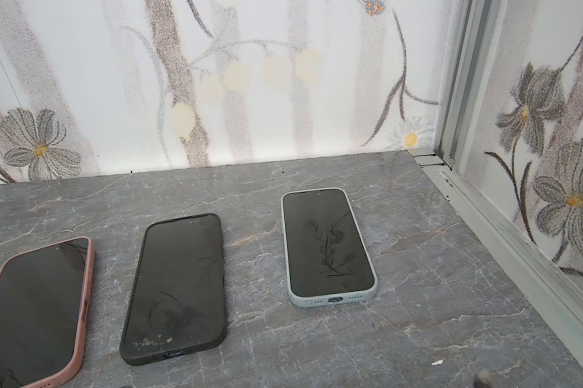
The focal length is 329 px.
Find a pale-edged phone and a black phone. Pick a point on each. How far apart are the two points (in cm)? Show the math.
Pale-edged phone: at (329, 246), depth ≈ 30.4 cm
Black phone: at (176, 286), depth ≈ 27.4 cm
Difference across the image ≈ 13.3 cm
Depth difference = 30.4 - 27.4 = 3.0 cm
Total distance = sqrt(difference across the image^2 + depth difference^2) = sqrt(13.3^2 + 3.0^2) = 13.6 cm
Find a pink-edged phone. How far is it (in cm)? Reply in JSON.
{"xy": [23, 323], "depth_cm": 25.1}
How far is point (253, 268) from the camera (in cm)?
30.1
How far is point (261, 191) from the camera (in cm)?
40.5
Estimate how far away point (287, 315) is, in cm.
25.9
